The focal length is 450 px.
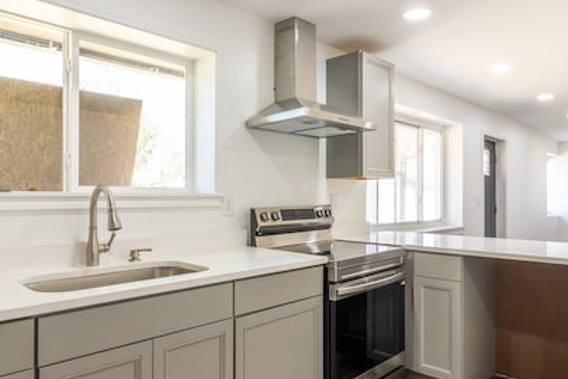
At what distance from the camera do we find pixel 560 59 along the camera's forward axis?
3.73m

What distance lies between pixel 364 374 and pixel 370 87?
1886 millimetres

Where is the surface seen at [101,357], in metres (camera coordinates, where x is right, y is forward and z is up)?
(-0.58, 1.43, -0.53)

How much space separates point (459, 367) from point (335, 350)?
0.84 meters

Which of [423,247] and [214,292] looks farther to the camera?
[423,247]

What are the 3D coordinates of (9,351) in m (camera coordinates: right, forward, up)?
(-0.76, 1.24, -0.45)

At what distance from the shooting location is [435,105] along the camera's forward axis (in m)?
4.74

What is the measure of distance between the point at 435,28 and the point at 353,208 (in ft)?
4.78

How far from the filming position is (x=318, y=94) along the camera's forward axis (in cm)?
332

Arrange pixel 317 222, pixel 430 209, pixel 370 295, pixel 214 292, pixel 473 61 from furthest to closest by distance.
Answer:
pixel 430 209 → pixel 473 61 → pixel 317 222 → pixel 370 295 → pixel 214 292

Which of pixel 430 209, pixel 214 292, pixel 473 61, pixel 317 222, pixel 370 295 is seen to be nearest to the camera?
pixel 214 292

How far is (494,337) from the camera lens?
303 centimetres

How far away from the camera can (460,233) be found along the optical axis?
17.3 feet

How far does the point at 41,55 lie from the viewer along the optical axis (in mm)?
2051

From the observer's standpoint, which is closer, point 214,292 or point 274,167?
point 214,292

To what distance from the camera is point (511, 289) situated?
299 centimetres

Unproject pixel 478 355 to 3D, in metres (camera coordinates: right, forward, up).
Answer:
(1.17, 2.82, -1.00)

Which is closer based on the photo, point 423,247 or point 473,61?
point 423,247

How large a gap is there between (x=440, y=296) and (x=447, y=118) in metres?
2.81

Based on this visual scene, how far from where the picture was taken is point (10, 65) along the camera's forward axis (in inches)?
76.7

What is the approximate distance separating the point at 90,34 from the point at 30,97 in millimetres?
441

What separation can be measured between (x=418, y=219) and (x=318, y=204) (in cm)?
211

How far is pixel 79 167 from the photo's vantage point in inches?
84.9
